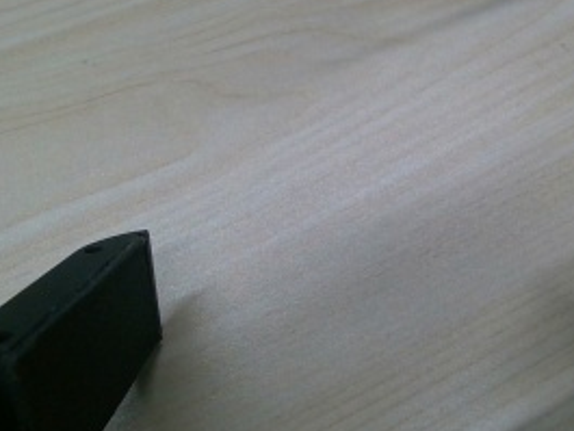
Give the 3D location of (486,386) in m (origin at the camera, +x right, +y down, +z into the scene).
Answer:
(0.041, 0.035, 0.092)

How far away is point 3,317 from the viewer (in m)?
0.064

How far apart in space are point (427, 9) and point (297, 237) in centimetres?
8.4

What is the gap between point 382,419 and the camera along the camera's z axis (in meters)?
0.091

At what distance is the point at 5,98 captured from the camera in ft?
0.456

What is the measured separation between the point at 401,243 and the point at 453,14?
0.258 ft

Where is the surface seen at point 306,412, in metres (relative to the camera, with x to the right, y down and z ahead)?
(0.004, 0.040, 0.094)

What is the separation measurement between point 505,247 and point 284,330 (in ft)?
0.178

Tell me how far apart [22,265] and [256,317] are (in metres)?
0.056

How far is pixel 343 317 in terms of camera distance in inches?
3.99

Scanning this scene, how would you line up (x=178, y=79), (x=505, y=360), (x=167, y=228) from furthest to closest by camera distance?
1. (x=178, y=79)
2. (x=167, y=228)
3. (x=505, y=360)

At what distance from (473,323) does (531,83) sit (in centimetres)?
7.2

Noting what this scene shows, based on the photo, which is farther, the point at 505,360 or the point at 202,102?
the point at 202,102

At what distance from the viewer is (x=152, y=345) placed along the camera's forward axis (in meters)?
0.100

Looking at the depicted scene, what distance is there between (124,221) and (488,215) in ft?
0.287

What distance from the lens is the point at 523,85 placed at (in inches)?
4.92

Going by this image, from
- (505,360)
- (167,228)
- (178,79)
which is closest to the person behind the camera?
(505,360)

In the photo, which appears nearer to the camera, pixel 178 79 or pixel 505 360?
pixel 505 360

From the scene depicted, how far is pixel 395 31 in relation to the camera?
13.8 centimetres

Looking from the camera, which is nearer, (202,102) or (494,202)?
(494,202)

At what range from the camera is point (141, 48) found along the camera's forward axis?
0.470 ft

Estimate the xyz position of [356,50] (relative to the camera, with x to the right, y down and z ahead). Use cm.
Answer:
(2.0, -4.8, 13.6)

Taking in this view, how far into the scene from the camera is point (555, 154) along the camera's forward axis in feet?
0.375
